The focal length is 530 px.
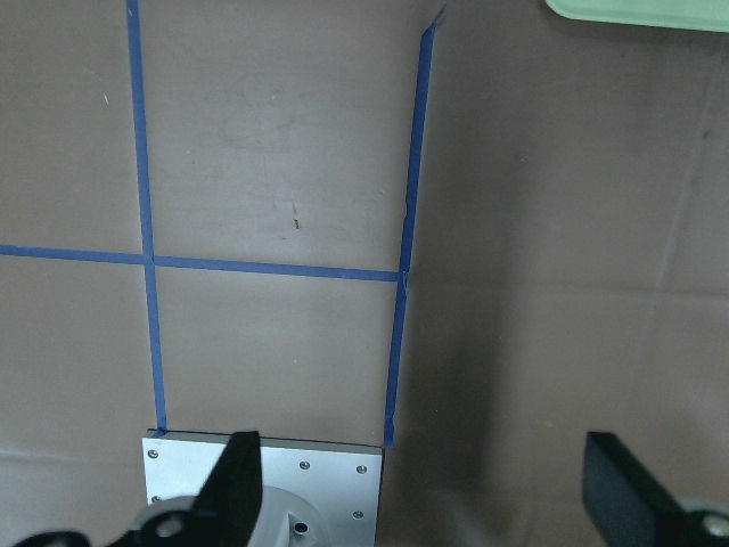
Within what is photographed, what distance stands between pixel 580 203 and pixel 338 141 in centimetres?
21.9

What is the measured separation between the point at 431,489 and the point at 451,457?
0.149ft

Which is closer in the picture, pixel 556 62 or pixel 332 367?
pixel 556 62

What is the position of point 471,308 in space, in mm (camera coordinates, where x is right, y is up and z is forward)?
(92, -33, 504)

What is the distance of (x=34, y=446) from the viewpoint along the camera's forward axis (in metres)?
0.568

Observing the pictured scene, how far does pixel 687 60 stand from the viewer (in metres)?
0.431

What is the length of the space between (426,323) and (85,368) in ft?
1.133

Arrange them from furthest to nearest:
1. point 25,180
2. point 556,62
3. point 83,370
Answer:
1. point 83,370
2. point 25,180
3. point 556,62

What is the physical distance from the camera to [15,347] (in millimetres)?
532

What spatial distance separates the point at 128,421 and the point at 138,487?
3.29 inches

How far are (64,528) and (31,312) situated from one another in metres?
0.263

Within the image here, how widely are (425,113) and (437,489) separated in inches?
15.19

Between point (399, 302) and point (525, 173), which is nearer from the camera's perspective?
point (525, 173)

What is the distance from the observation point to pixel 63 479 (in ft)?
1.903

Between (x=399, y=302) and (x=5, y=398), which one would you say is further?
(x=5, y=398)

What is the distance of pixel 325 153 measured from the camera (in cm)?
46.1

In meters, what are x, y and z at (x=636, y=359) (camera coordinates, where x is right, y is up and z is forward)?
(0.255, -0.084, 0.516)

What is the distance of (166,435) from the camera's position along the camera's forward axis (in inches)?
21.68

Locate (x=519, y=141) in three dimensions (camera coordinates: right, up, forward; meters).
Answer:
(0.125, 0.112, 0.455)

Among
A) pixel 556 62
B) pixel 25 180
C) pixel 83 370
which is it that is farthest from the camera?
pixel 83 370

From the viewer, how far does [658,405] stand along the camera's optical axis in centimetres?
53.1

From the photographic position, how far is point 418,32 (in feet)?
1.406

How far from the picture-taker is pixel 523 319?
50.7 centimetres
